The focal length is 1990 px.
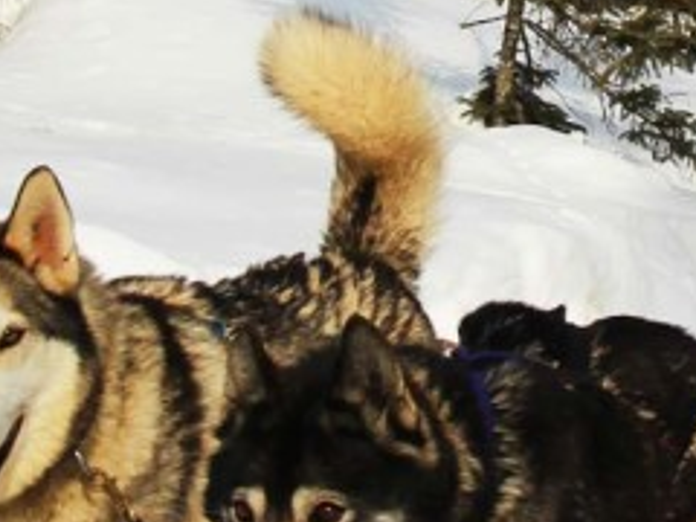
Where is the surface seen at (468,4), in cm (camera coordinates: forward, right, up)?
(1827, 110, 234)

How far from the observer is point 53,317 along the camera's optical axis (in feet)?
12.1

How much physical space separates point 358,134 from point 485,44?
11.5 metres

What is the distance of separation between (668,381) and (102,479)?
1091mm

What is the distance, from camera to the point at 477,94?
11874 millimetres

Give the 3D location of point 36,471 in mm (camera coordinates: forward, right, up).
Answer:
(3612, -546, -373)

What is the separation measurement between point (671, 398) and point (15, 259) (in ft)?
4.13

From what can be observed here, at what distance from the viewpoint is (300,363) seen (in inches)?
136

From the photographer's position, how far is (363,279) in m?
4.50

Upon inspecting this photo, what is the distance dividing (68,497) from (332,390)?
0.60 metres

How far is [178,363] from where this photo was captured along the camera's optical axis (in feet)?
13.0

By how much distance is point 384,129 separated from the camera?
14.9 ft

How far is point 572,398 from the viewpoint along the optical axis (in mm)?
3716

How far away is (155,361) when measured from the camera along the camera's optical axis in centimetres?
392

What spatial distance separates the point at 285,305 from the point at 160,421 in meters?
0.57

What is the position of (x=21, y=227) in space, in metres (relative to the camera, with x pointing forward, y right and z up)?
(3.74, -0.59, 0.06)

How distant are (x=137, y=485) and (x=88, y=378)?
0.22 m

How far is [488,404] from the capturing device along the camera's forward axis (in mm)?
3575
